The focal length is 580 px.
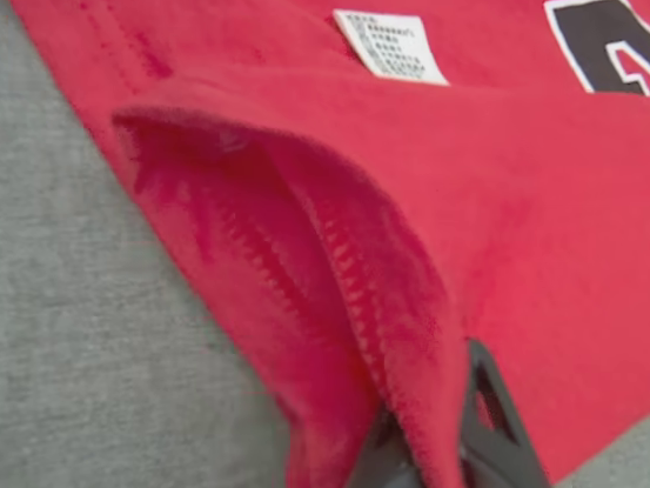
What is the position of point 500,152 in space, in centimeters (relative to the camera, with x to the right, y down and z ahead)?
(4.4, -2.4, 14.4)

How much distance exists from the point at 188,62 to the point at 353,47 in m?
0.041

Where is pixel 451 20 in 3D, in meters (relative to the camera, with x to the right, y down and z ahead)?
(0.037, -0.065, 0.171)

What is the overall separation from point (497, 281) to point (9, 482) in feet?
0.332

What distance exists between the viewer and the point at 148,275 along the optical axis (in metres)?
0.125

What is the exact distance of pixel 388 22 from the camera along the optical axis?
0.164 metres

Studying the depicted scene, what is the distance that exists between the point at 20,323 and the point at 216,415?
0.038 metres

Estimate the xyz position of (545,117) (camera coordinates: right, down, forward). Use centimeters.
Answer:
(6.1, -3.6, 15.5)

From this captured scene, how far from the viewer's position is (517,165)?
0.475ft

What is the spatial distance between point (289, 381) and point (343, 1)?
4.09 inches

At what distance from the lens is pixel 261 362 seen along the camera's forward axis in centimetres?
11.8

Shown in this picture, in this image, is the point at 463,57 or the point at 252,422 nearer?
the point at 252,422

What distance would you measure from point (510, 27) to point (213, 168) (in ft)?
0.347

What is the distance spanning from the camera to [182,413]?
0.376ft

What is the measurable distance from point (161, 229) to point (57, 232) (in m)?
0.018

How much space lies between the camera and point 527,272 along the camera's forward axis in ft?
0.445

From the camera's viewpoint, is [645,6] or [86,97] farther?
[645,6]

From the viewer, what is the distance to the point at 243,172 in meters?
0.124

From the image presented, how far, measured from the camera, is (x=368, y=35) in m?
0.159

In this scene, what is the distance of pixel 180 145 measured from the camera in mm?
128
